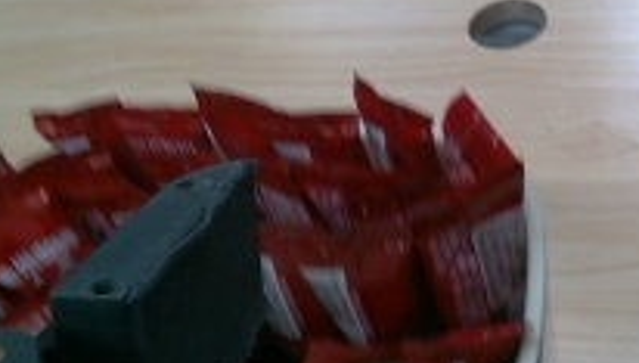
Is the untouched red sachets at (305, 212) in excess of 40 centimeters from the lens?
Nope.
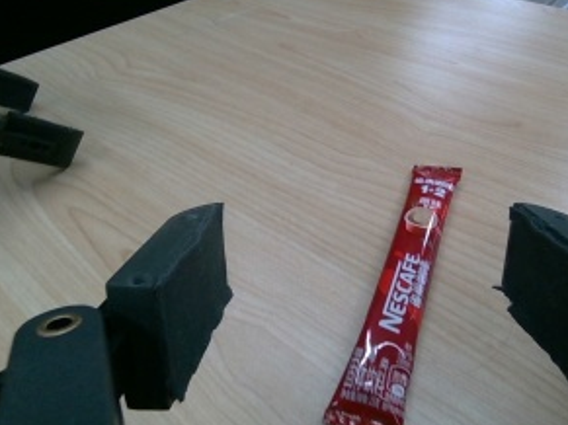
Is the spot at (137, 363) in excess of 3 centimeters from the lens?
Yep.
